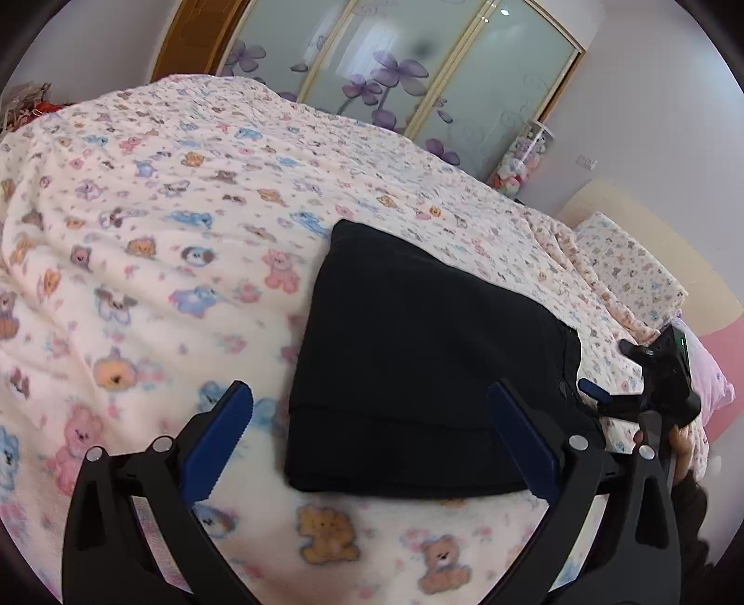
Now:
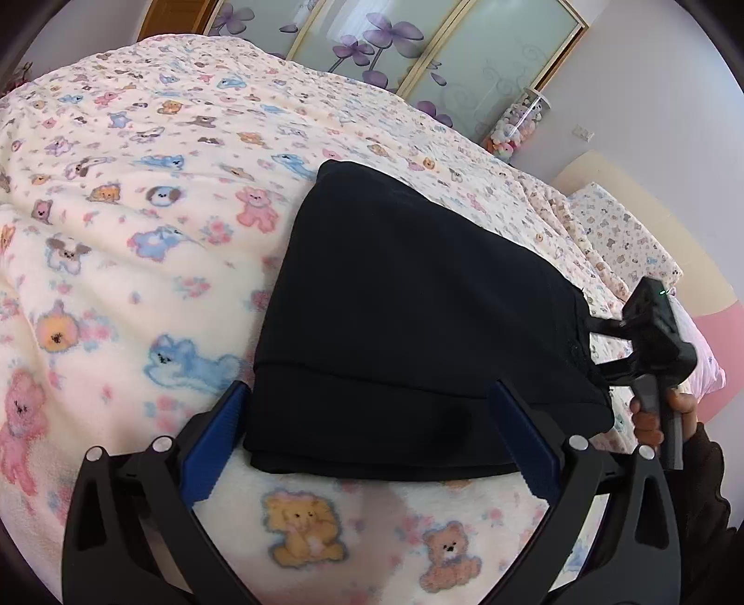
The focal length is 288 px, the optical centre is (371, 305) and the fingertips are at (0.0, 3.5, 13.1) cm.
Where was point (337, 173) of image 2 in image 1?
[349, 240]
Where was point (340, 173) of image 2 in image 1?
[352, 240]
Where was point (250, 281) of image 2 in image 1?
[279, 338]
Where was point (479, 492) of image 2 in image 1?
[473, 512]
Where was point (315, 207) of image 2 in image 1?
[332, 272]
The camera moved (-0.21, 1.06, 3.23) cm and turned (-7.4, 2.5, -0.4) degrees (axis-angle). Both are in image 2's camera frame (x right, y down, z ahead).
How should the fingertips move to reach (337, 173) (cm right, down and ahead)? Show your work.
Same point in image 1: (349, 240)
Lens distortion: too large to triangulate
Depth by eye ≈ 20.6 cm
Right of the camera ≈ -2.7 cm
Down from the camera ≈ -10.2 cm
From the fingertips = (right, down, depth) − fingertips = (-2.7, -10.2, 20.6) − (0.0, 3.5, 13.1) = (-2.7, -13.7, 7.5) cm
Is that point where the fingertips would close? no
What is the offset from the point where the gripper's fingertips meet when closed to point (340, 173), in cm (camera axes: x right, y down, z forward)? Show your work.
Same point in image 1: (352, 240)
Lens distortion: too large to triangulate
Depth by eye ≈ 20.6 cm
Right of the camera ≈ -2.4 cm
Down from the camera ≈ -10.2 cm
From the fingertips = (right, down, depth) − fingertips = (-2.4, -10.2, 20.6) − (0.0, 3.5, 13.1) = (-2.4, -13.7, 7.5) cm
Is that point where the fingertips would close? no
